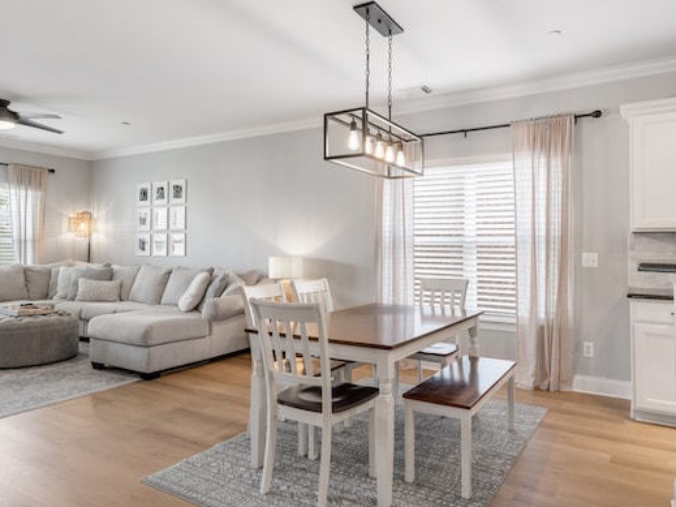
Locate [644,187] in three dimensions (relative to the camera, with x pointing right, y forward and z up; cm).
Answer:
(224, 329, 49)

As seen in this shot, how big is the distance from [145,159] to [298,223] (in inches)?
121

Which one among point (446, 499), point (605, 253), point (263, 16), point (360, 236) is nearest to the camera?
point (446, 499)

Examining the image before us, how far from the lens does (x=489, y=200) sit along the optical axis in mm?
4363

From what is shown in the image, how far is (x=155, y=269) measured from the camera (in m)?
6.24

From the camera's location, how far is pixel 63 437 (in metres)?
3.02

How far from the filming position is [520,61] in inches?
144

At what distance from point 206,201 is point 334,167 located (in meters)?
2.09

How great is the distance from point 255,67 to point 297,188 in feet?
5.97

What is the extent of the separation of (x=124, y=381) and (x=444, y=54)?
393 cm

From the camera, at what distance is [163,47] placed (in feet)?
11.7

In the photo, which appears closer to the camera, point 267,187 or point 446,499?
point 446,499

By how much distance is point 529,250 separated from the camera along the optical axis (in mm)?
4038

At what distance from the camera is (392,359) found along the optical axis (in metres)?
2.14

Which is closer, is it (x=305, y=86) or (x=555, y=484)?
(x=555, y=484)

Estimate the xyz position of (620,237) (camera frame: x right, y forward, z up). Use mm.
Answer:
(2341, 3722, 129)

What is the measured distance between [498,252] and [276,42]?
2648 mm

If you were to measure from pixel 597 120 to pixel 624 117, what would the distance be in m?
0.49

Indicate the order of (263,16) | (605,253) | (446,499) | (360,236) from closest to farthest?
(446,499) < (263,16) < (605,253) < (360,236)

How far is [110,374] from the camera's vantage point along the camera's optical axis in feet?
14.7

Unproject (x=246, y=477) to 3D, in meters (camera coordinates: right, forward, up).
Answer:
(-0.48, 2.43, -1.18)

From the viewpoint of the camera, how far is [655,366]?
3.13m

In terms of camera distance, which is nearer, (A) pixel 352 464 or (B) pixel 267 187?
(A) pixel 352 464
